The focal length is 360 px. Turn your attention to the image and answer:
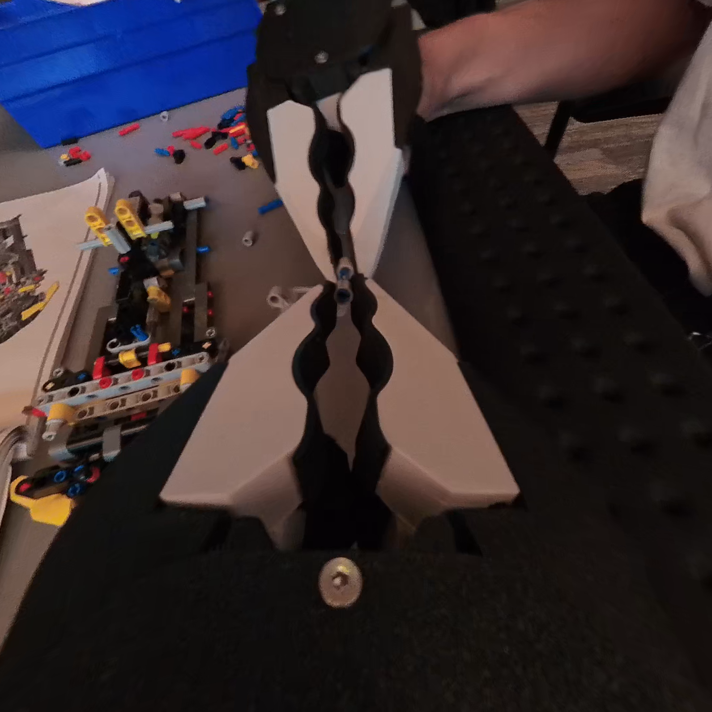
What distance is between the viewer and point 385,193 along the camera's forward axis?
15.8 cm

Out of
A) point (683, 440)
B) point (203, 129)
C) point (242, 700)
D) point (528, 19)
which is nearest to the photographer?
point (242, 700)

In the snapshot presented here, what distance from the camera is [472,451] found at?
0.246 ft

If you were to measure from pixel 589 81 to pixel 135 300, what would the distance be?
367 millimetres

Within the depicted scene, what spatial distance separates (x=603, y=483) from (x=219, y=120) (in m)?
0.453

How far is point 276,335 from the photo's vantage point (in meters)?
0.104

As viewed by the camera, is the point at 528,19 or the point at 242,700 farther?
the point at 528,19

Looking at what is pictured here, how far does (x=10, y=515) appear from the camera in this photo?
175mm

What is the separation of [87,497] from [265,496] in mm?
31

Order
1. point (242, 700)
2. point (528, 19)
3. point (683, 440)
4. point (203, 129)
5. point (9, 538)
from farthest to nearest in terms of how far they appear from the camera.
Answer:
1. point (203, 129)
2. point (528, 19)
3. point (9, 538)
4. point (683, 440)
5. point (242, 700)

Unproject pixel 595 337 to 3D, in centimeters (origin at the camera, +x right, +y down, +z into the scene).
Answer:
(11.1, -1.0, 17.1)

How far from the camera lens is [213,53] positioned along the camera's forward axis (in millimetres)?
368

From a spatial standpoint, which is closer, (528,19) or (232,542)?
(232,542)

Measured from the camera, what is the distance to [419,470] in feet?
0.232

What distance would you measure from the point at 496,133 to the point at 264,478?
0.309m

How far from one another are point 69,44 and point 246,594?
19.59 inches

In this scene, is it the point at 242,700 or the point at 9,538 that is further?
the point at 9,538

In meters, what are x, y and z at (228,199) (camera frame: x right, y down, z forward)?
(-0.110, -0.134, 0.294)

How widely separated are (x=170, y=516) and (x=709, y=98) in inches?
13.72

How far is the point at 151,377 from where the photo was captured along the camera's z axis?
0.176 metres

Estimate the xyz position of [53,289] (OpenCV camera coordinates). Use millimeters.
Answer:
(-221, -49, 253)

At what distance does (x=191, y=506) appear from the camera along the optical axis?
64mm

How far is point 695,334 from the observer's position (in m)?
0.225
